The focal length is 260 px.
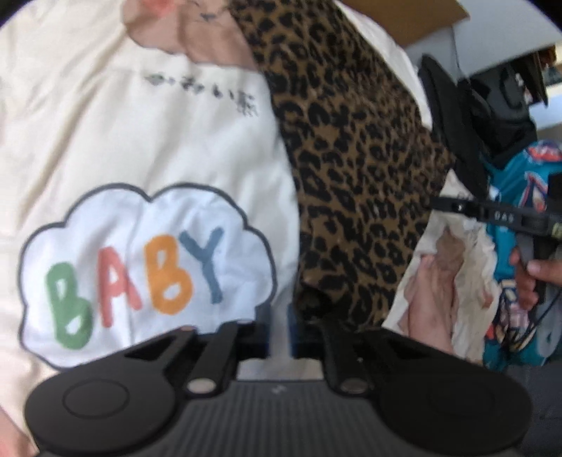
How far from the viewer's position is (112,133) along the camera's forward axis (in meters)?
0.127

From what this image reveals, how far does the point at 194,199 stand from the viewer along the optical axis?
0.505ft

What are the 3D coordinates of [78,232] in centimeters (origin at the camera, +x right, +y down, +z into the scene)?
(-11.3, -0.6, 11.2)

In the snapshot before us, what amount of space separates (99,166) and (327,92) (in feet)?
0.687

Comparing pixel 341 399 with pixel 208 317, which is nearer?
pixel 341 399

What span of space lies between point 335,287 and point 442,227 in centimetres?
22.9

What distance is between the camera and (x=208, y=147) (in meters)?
0.163

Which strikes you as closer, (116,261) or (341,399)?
(341,399)

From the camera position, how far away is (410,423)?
1.62 inches

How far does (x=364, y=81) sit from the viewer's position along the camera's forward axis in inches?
10.61

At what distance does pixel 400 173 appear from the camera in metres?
0.260

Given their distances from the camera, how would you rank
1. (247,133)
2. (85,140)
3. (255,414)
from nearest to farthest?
1. (255,414)
2. (85,140)
3. (247,133)

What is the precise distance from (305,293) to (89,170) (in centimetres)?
16.2

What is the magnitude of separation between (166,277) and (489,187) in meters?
0.638

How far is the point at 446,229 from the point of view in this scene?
0.312 m

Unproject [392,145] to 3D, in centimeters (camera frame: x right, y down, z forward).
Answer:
(12.9, -11.2, 26.1)

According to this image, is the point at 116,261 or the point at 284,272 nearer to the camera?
the point at 116,261

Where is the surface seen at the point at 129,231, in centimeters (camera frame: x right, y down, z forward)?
(-8.6, -0.7, 13.0)

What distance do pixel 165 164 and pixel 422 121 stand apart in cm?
37.7

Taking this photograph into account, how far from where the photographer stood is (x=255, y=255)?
169 millimetres

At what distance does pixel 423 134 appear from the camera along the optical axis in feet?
1.023

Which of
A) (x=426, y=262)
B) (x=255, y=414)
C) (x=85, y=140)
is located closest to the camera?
(x=255, y=414)

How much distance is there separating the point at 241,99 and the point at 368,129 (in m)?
0.138
